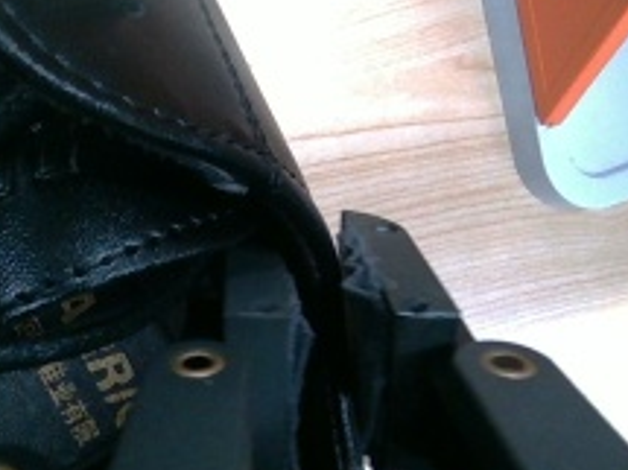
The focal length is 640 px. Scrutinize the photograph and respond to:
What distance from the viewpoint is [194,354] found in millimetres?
75

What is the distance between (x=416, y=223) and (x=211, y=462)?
14.0 cm

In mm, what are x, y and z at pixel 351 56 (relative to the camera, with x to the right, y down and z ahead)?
(10, -49, 178)

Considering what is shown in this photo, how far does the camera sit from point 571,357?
217 mm

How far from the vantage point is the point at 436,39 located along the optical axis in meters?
0.19

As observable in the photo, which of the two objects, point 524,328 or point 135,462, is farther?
point 524,328

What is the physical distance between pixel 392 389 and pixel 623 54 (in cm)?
16.2

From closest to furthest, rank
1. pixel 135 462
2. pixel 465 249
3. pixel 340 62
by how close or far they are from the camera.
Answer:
pixel 135 462 < pixel 340 62 < pixel 465 249

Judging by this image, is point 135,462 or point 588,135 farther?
point 588,135

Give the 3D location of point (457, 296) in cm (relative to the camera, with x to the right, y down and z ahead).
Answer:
(4.3, 1.9, 19.9)

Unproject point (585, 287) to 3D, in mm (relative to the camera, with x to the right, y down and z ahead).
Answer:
(88, 17, 216)

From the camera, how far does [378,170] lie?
0.605 feet

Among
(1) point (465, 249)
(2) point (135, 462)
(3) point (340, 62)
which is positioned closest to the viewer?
(2) point (135, 462)

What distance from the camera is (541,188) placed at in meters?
0.20

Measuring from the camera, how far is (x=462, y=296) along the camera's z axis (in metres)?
0.20

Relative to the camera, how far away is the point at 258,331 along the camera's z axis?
81 mm

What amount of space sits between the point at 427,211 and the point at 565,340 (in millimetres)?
68

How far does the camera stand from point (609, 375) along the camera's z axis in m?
0.22

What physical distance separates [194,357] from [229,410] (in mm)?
11

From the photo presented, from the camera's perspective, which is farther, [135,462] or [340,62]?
[340,62]

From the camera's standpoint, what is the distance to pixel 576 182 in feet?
0.65
